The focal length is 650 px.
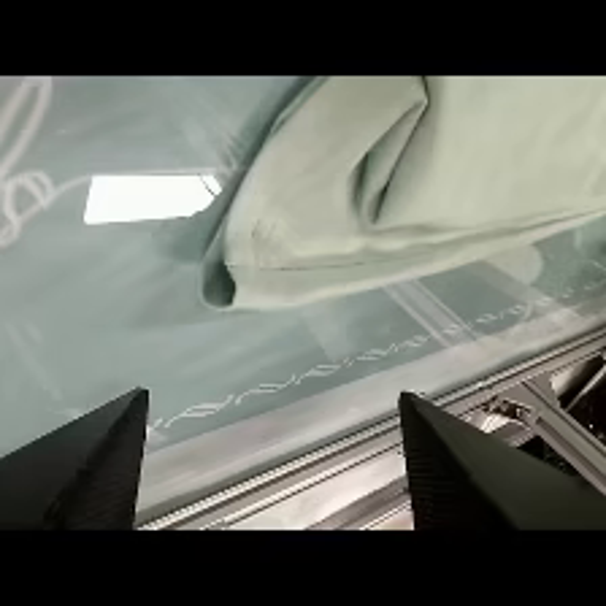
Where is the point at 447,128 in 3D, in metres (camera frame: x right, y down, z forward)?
(0.062, -0.070, 0.244)

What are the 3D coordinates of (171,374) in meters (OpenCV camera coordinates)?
(-0.042, 0.023, 0.245)

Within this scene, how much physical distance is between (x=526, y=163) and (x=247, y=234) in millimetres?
152

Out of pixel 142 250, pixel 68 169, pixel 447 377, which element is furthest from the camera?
pixel 447 377

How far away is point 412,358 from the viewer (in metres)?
0.37

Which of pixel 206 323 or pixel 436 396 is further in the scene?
pixel 436 396

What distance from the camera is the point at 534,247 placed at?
0.37 m

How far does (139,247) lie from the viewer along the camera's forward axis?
0.634 ft

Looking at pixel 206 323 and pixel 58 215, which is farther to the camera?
pixel 206 323

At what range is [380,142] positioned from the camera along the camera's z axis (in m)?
0.23

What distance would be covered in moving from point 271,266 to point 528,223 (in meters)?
0.17

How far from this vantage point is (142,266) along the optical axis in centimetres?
19.9

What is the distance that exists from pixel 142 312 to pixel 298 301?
6.6 cm

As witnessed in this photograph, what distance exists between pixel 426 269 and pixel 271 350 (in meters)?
0.09

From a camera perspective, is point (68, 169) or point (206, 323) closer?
point (68, 169)

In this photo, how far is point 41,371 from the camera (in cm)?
20.3

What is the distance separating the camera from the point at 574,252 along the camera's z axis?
16.15 inches

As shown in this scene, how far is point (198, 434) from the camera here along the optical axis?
285 mm

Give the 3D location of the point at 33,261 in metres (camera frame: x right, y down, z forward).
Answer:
(-0.067, -0.014, 0.174)

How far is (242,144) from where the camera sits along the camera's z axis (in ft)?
0.63

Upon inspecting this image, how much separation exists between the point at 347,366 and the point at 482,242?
0.09 m

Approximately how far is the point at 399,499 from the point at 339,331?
11.74 inches

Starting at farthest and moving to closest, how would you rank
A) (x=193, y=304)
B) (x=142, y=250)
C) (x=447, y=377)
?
1. (x=447, y=377)
2. (x=193, y=304)
3. (x=142, y=250)
